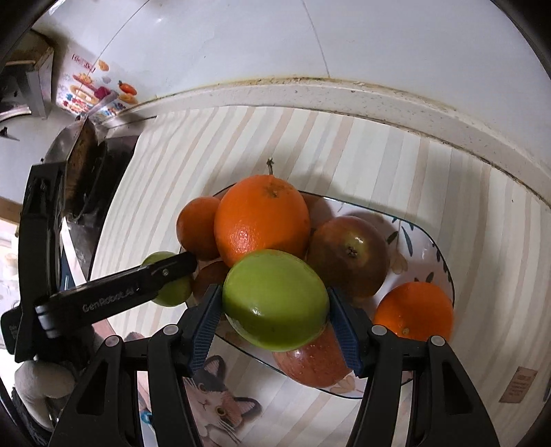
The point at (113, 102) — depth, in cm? The depth is 39.9 centimetres.
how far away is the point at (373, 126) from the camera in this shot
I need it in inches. I'd say 8.0 inches.
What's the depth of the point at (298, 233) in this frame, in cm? 14.8 centimetres.
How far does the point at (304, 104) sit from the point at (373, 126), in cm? About 9.2 centimetres, straight-line.
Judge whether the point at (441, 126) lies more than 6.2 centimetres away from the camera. Yes.
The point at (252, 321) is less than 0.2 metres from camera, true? Yes.
